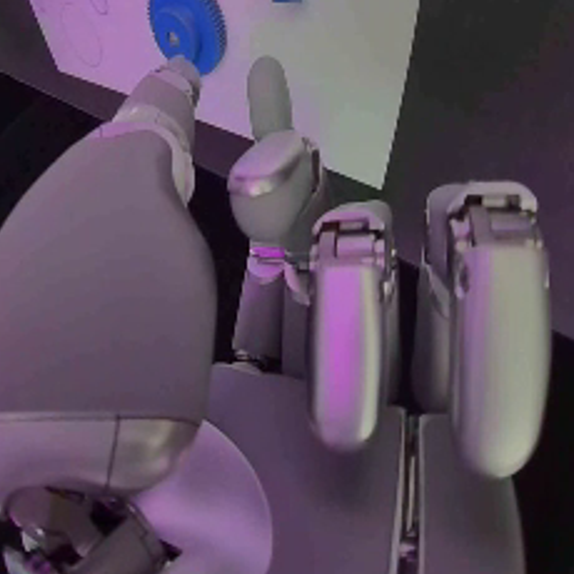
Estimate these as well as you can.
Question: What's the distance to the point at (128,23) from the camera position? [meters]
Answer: 0.211

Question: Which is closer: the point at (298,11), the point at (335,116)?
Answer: point at (298,11)

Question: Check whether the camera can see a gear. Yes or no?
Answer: Yes

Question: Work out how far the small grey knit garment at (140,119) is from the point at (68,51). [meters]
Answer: Not in this picture

